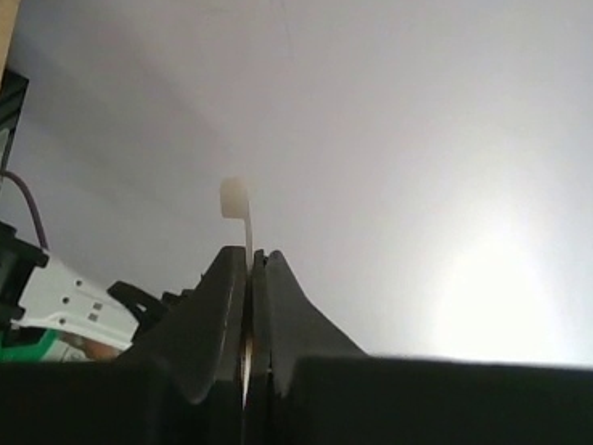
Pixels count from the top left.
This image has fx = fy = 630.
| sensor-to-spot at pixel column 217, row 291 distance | 4.3 in |
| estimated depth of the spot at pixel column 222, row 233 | 33.5 in |
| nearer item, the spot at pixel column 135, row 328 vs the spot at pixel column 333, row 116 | The spot at pixel column 135, row 328 |
